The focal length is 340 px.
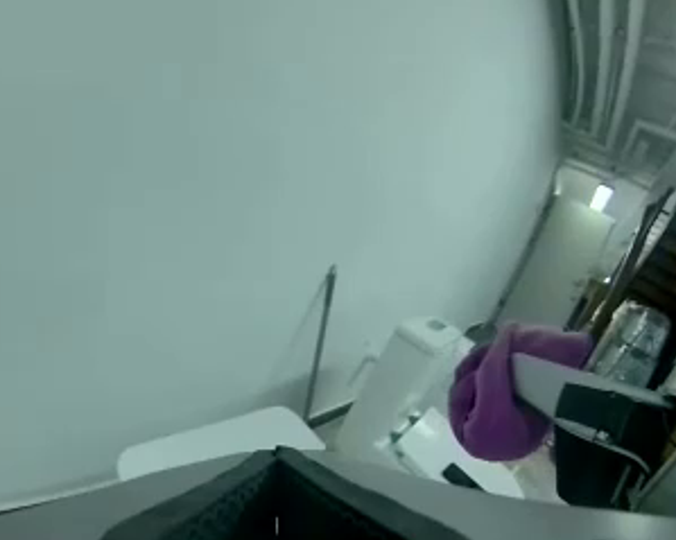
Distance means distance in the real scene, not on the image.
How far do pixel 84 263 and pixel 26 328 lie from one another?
155mm

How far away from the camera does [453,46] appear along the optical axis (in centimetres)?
105.4

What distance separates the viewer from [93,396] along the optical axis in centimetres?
56.6

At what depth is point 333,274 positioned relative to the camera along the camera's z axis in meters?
1.058

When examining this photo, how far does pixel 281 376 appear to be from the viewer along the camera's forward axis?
1.094m

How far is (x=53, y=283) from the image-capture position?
430 mm

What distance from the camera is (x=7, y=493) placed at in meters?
0.447

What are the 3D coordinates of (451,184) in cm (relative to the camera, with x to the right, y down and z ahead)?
(49.6, -37.0, 148.4)

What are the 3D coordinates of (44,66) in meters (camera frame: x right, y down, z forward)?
(-0.367, -0.278, 0.306)

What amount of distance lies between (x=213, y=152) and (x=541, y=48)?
7.310 ft

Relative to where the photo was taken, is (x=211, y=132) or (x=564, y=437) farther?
(x=211, y=132)

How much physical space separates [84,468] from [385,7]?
1.352 meters

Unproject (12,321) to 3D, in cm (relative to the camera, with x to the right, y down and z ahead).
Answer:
(-51.5, 8.3, 39.0)

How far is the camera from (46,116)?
0.335 meters

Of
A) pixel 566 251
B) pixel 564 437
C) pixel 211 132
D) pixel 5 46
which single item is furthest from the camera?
pixel 566 251

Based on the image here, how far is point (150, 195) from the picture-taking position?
0.512 meters

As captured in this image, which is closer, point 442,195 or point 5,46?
point 5,46

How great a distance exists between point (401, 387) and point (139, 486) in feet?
3.025

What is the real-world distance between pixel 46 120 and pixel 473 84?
1427mm

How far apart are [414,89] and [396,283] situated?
2.534 feet

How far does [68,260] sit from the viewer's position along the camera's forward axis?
0.440 metres

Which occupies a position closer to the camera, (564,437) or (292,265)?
(564,437)

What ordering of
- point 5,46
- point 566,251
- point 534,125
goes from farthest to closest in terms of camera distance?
point 566,251 > point 534,125 > point 5,46
